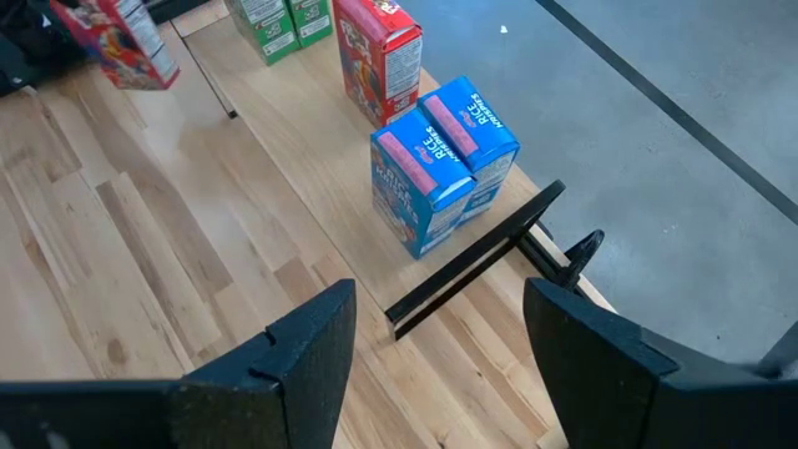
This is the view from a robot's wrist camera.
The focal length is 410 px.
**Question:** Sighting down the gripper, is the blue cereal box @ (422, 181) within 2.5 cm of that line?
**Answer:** yes

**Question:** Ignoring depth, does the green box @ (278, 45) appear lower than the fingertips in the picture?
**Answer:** No.

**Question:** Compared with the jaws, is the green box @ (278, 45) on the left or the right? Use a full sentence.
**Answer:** With the gripper as reference, the green box @ (278, 45) sits to the left.

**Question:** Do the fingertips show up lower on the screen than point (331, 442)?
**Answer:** No.

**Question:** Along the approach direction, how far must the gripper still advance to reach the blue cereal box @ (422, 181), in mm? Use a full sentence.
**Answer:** In the pointing direction, the distance still to close between the jaws and the blue cereal box @ (422, 181) is 162 mm.

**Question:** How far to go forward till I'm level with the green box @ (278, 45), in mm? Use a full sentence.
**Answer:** The along-axis distance from the fingertips to the green box @ (278, 45) works out to 379 mm.

